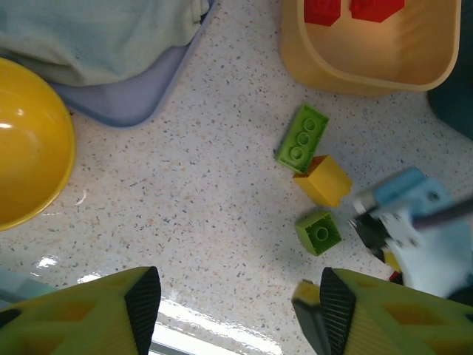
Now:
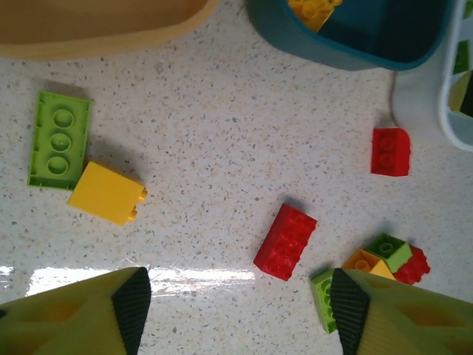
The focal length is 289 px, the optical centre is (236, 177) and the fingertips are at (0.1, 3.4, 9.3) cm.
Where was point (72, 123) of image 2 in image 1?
[313, 129]
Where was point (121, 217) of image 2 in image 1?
[334, 202]
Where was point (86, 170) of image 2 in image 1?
[324, 161]
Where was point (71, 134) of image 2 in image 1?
[310, 135]
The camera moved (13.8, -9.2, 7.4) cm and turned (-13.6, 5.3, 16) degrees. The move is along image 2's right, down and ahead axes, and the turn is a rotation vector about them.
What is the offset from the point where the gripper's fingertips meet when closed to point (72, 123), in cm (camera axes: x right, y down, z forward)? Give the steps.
Match in image 1: (313, 129)
Lens distortion: small
Corrected for the turn = (313, 129) rotated by (13.6, -5.3, -16) degrees = (263, 39)
Shift in x = 263 - 72 = 191 px
Pixels from centre = 263 - 236 = 27 px
Depth = (focal length * move right - pixels from centre * move ahead) / shift = (289 * 13.8 - 27 * 7.4) / 191 = (3988.2 - 199.8) / 191 = 3788.4 / 191 = 19.8 cm
Right of the camera: about -11.4 cm
Down from the camera: about -3.7 cm
From the fingertips = (right, down, depth) - fingertips = (-11.4, -3.7, 19.8) - (0.1, 3.4, 9.3) = (-11.5, -7.1, 10.5) cm
Would the fingertips close on that exact spot? no
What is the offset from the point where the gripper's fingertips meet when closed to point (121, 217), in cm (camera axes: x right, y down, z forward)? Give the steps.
Match in image 1: (334, 202)
Lens distortion: small
Corrected for the turn = (334, 202) rotated by (13.6, -5.3, -16) degrees = (300, 110)
Shift in x = 300 - 121 = 179 px
Pixels from centre = 300 - 236 = 64 px
Depth = (focal length * move right - pixels from centre * move ahead) / shift = (289 * 13.8 - 64 * 7.4) / 179 = (3988.2 - 473.6) / 179 = 3514.6 / 179 = 19.6 cm
Right of the camera = (x - centre x) * depth / focal length = (121 - 236) * 19.6 / 289 = -7.8 cm
Down from the camera = (y - centre y) * depth / focal length = (217 - 177) * 19.6 / 289 = 2.7 cm
From the fingertips = (right, down, depth) - fingertips = (-7.8, 2.7, 19.6) - (0.1, 3.4, 9.3) = (-7.9, -0.7, 10.3) cm
Would the fingertips close on that exact spot? no
